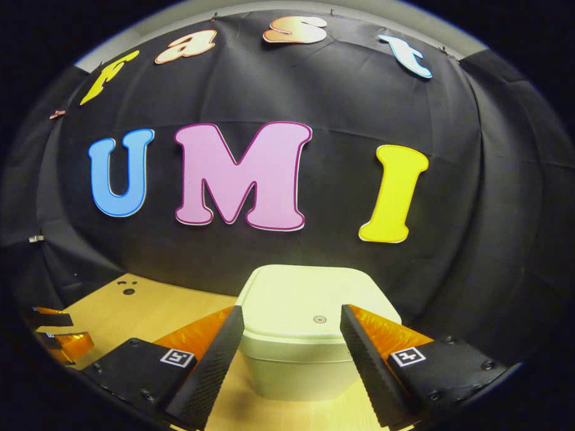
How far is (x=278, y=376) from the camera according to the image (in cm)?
17.7

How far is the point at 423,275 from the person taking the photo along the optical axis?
54.2 centimetres

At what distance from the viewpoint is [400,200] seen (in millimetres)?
471

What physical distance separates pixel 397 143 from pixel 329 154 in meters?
0.19

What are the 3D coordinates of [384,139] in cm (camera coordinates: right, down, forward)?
(24.2, -22.2, 42.8)

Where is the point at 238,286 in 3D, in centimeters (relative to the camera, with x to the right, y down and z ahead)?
(-16.5, 26.8, 61.5)

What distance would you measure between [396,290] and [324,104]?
0.70m

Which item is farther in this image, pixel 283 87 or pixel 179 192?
pixel 179 192

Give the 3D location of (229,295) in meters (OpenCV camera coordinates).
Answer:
(-0.211, 0.328, 0.649)

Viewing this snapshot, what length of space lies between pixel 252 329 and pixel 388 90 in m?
0.64

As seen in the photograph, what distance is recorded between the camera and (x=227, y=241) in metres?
0.53

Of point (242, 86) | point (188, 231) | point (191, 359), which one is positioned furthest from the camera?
point (188, 231)

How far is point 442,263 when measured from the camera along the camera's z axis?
0.52m

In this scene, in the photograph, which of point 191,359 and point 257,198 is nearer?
point 191,359

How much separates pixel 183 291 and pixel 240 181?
54.6 cm

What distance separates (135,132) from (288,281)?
614 millimetres

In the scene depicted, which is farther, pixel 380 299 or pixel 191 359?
pixel 380 299

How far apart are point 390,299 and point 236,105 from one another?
0.85 metres

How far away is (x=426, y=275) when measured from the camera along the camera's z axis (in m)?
0.54

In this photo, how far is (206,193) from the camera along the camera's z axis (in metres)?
0.48

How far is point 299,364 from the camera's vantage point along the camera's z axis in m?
0.17

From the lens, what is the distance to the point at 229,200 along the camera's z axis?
487 mm

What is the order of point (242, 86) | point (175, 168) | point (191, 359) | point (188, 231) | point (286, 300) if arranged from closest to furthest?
point (191, 359), point (286, 300), point (242, 86), point (175, 168), point (188, 231)
